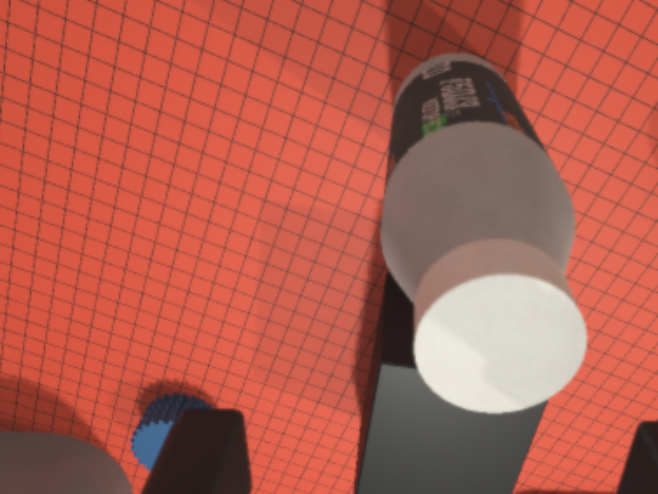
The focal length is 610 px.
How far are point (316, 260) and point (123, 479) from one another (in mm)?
179

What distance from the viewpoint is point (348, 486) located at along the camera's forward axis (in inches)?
13.04

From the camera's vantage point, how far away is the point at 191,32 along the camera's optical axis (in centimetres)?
23.1

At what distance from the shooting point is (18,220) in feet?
0.906

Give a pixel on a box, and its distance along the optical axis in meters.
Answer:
(430, 444), 0.224 meters

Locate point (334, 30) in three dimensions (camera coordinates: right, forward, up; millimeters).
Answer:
(3, 224, 76)

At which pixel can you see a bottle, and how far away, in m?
(475, 208), 0.118 m

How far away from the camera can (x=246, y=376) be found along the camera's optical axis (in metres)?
0.302

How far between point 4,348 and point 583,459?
0.976ft

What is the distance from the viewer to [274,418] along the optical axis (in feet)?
1.028

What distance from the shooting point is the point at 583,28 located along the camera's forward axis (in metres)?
0.212

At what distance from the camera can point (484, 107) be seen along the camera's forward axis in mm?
156

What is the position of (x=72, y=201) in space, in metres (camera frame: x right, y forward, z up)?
(-0.105, 0.269, 0.018)

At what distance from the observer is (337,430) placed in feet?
1.025
